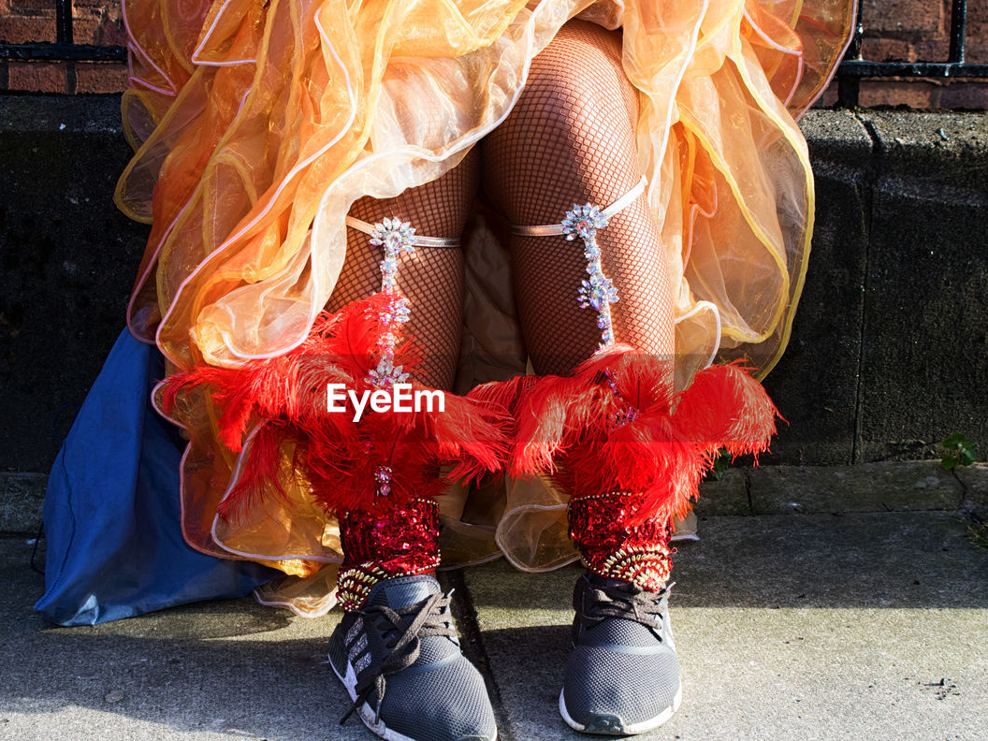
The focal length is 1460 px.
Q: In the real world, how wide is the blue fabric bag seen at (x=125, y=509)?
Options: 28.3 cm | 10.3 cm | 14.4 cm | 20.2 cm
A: 28.3 cm
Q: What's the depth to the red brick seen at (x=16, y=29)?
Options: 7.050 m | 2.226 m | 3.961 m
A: 2.226 m
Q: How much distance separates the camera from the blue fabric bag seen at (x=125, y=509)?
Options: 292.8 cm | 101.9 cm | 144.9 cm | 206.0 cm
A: 144.9 cm
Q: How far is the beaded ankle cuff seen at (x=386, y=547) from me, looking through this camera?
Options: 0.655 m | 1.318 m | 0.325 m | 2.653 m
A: 1.318 m
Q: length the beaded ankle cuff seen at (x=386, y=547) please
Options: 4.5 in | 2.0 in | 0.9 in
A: 4.5 in
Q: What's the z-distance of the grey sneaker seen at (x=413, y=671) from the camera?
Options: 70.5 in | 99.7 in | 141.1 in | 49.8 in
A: 49.8 in
